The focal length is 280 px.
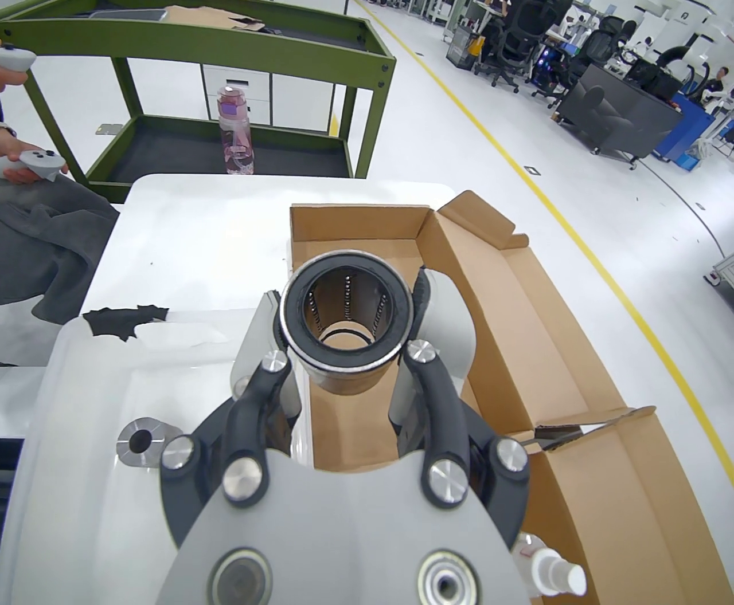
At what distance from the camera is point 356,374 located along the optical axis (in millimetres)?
99

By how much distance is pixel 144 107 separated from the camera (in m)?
1.736

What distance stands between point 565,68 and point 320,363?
16.814 ft

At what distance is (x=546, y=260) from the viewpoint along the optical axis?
1.476 metres

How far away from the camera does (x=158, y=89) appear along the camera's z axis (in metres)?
1.900

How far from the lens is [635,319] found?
4.479 ft

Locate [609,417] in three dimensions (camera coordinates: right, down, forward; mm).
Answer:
(273, 134, 274)

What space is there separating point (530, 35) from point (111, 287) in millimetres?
4893

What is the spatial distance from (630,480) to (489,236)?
0.393m

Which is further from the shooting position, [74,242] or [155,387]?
[74,242]

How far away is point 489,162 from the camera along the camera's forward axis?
2.030 meters

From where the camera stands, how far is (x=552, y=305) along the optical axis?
0.463 meters

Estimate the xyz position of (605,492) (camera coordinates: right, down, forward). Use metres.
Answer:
(0.259, 0.207, 0.256)

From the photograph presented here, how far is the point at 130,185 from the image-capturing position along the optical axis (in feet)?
2.041

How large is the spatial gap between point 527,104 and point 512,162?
1948 millimetres

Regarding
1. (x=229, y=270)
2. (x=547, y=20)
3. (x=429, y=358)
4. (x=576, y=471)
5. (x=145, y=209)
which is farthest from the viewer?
(x=547, y=20)

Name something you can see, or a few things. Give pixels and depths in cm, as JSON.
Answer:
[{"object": "green cart", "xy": [230, 57], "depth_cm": 44.6}, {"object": "cylindrical metal bearing", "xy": [350, 378], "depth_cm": 10.2}]

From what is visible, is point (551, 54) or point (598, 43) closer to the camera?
point (598, 43)
